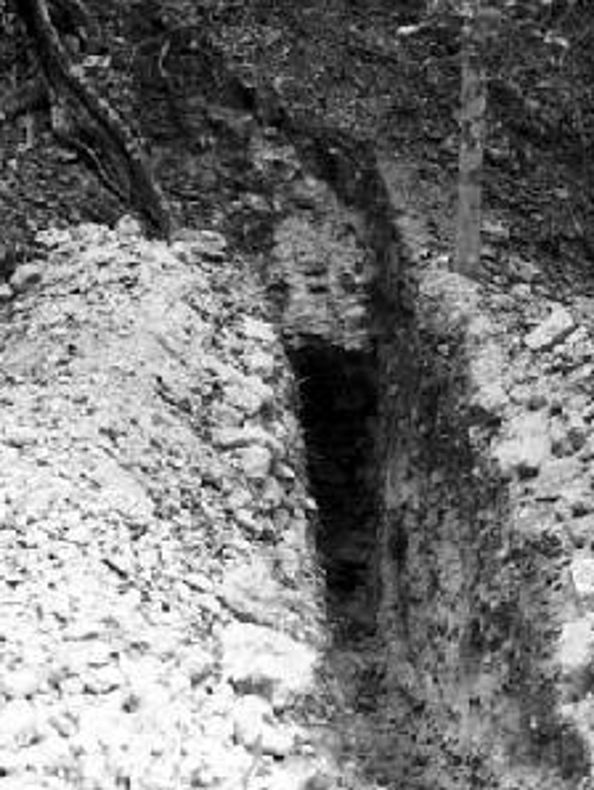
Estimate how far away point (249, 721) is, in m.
8.69
